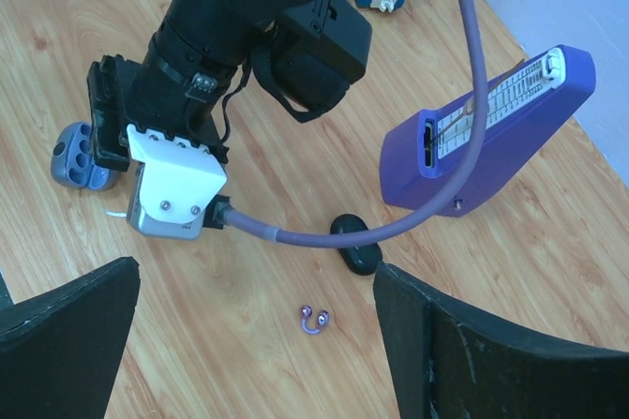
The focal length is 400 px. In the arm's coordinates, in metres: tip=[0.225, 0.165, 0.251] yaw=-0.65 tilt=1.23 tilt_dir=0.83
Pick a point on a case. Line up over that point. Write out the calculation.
Case: at (362, 258)
Going straight down, the gripper lands at: (205, 328)
Offset right in the image ≈ 0.147 m
Offset up in the image ≈ 0.066 m
Image right, in the arm's axes = (cos(yaw), sin(yaw)) = (cos(-0.65), sin(-0.65)) = (0.796, -0.605)
Image up, in the arm's axes = (-sin(yaw), cos(yaw)) = (0.605, 0.796)
Move = offset right * image right + offset up * image up = 0.147 * (0.796, -0.605) + 0.066 * (0.605, 0.796) = (0.157, -0.036) m
Goal = tip + move = (0.225, 0.165) + (0.157, -0.036) = (0.382, 0.129) m
Length of the move = sqrt(0.157^2 + (-0.036)^2) = 0.161 m
Lined up to begin with (within 0.02 m)? 0.161 >= 0.02, so no
